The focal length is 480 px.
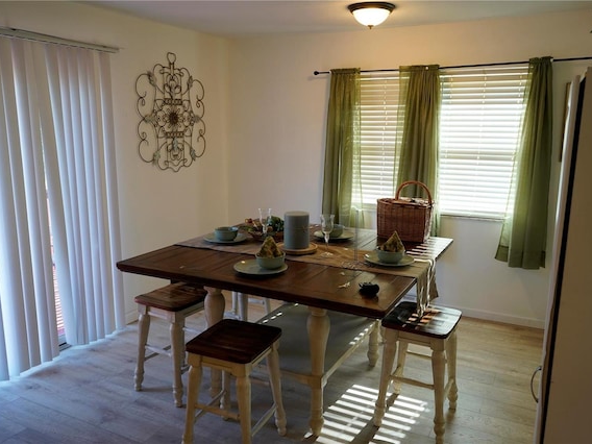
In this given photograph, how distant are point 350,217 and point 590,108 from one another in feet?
9.49

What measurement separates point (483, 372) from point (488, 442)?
77 centimetres

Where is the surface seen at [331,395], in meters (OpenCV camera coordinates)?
(0.22, 1.04, 2.92)

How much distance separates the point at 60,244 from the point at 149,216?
947 mm

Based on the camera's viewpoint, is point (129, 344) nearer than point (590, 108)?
No

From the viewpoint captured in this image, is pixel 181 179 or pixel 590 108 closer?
pixel 590 108

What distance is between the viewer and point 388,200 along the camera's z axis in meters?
3.10

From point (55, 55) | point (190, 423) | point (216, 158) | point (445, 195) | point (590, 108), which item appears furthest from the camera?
point (216, 158)

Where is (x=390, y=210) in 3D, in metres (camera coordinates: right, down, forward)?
(0.59, -0.08, 3.03)

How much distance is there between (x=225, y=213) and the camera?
511 cm

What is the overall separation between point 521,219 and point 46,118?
3.48 metres

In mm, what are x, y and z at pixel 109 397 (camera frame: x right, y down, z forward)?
(-1092, 1030, 2843)

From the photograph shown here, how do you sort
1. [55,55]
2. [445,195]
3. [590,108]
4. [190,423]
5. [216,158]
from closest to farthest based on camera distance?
[590,108]
[190,423]
[55,55]
[445,195]
[216,158]

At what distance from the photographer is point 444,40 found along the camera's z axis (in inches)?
153

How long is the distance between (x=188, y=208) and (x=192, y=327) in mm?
1217

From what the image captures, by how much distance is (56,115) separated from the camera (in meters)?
3.18

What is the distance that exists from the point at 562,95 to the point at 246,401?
3135mm

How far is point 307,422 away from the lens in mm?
2629

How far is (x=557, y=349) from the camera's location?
173 cm

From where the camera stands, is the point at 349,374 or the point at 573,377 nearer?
the point at 573,377

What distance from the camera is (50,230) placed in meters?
3.22

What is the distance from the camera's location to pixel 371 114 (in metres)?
4.24

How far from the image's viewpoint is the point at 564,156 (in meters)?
1.68
